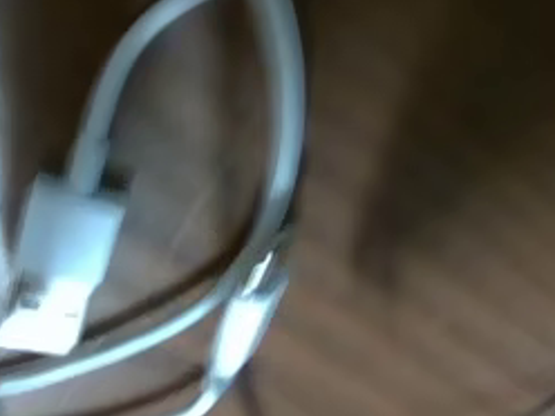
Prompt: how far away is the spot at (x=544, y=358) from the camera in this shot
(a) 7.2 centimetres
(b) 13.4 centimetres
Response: b

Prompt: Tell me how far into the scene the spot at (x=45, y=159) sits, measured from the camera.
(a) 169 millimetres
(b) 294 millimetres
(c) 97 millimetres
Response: c

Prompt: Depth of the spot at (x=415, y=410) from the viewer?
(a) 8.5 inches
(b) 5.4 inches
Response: b

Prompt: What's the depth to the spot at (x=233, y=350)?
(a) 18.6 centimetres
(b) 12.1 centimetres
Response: b

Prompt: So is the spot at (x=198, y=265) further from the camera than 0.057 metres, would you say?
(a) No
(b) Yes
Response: b

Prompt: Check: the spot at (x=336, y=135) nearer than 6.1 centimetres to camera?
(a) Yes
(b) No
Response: b

